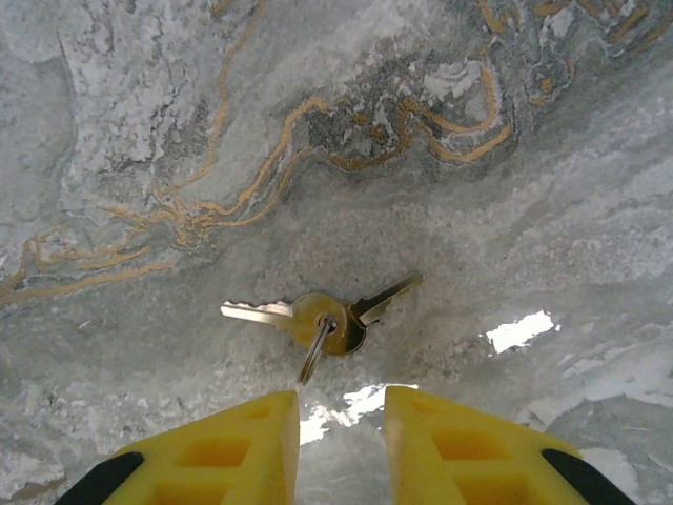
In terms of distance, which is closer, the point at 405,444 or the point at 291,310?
the point at 405,444

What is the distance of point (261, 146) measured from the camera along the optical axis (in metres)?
0.09

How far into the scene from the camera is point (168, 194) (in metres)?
0.10

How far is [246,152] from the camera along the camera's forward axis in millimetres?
91

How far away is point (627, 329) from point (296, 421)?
0.255 feet

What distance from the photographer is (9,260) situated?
10.2 centimetres

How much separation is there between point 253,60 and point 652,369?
11.4cm

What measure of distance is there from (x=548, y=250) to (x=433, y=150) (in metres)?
0.03

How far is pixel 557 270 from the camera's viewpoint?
0.303 ft

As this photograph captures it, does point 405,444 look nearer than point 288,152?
Yes

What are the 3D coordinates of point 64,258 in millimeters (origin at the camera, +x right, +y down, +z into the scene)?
(-68, 2, 101)

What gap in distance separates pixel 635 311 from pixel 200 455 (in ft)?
0.32

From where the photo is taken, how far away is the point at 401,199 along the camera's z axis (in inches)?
3.56

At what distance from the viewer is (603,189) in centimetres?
8.7

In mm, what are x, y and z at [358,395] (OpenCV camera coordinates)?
(5, 36, 103)

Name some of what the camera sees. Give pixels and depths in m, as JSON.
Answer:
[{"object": "keys", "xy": [321, 317], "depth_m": 0.097}, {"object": "counter", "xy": [159, 126], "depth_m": 0.091}]

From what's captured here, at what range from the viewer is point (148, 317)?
103mm

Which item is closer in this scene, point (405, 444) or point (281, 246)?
point (405, 444)
